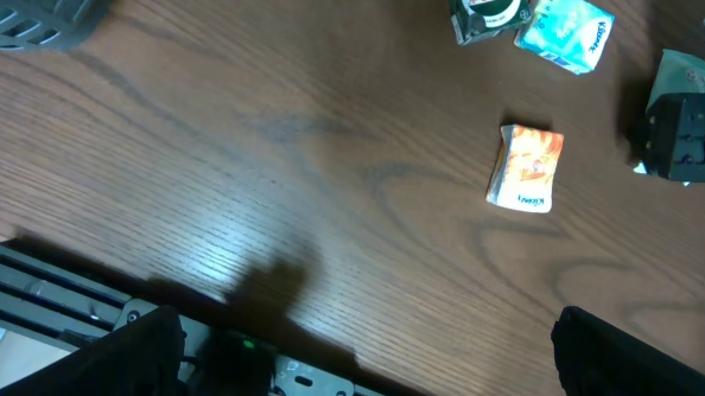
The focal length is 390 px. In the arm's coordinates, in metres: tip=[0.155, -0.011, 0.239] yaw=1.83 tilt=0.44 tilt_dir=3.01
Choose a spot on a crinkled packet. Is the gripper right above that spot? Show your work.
Crinkled packet: at (532, 147)
Where the gripper would land: (314, 217)
Error right in the image ≈ 0.187 m
Error up in the image ≈ 0.063 m
Image right, in the arm's axes = (cos(yaw), sin(yaw)) = (cos(1.83), sin(1.83)) = (-0.256, 0.967)
Image up, in the arm's axes = (-sin(yaw), cos(yaw)) = (-0.967, -0.256)
Move = error right × image right + error up × image up = 0.187 × (-0.256, 0.967) + 0.063 × (-0.967, -0.256) = (-0.109, 0.165) m
Goal = tip + move = (0.155, -0.011) + (-0.109, 0.165) = (0.046, 0.154) m
Length of the move = √((-0.109)² + 0.165²) = 0.198 m
Lined up (within 0.02 m)? 0.198 ≥ 0.02, so no
